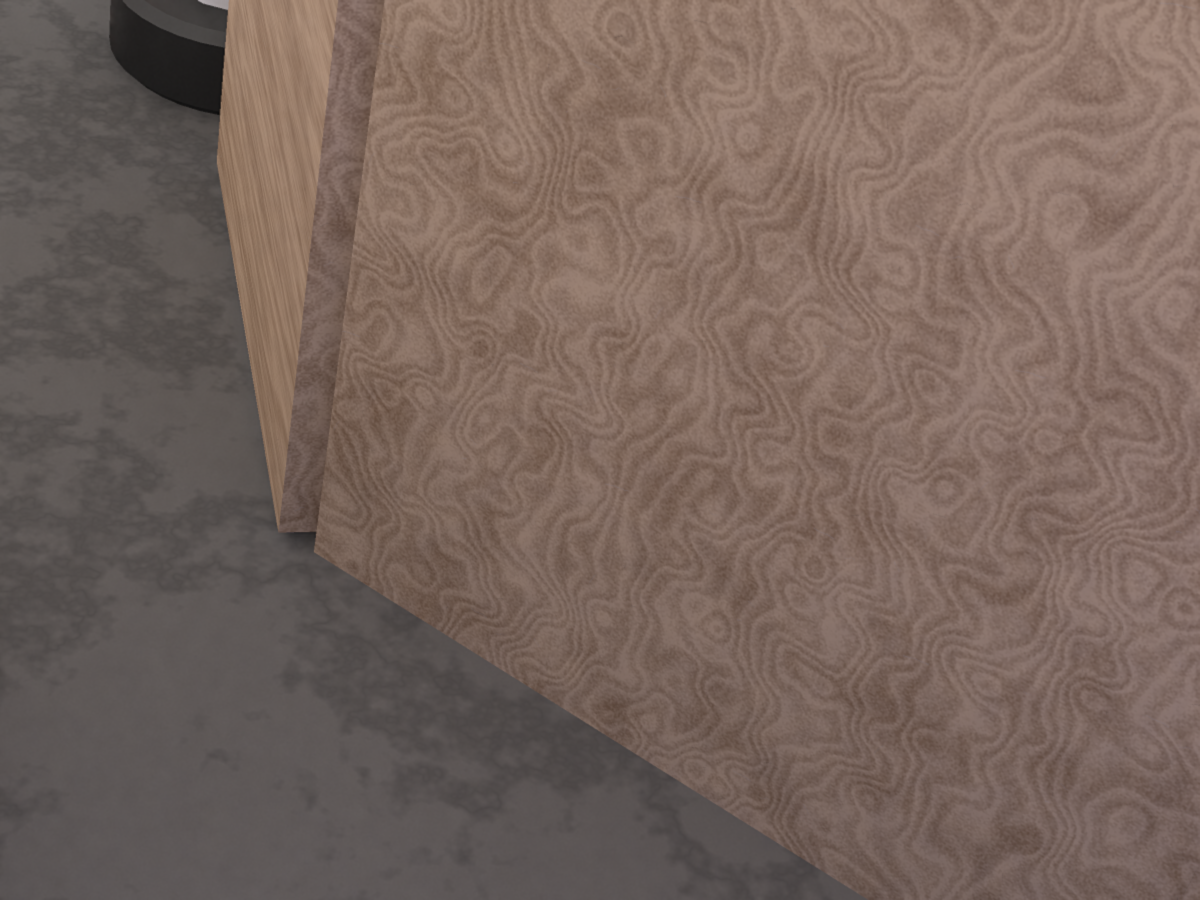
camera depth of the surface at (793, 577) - 48.8cm
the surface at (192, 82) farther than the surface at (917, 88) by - 33.9cm
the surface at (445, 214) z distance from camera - 49.7cm
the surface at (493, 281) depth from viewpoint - 49.9cm
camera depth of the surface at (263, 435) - 61.6cm
